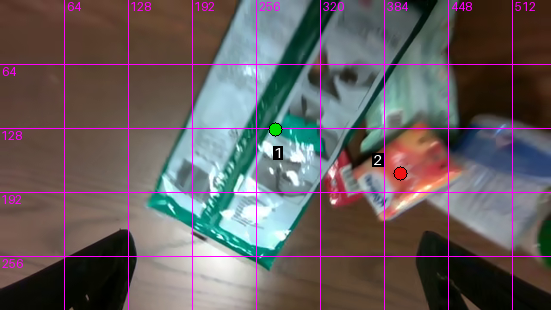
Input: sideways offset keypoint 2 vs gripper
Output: 104 mm right
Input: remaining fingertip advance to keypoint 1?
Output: 154 mm
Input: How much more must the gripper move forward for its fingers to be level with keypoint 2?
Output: 130 mm
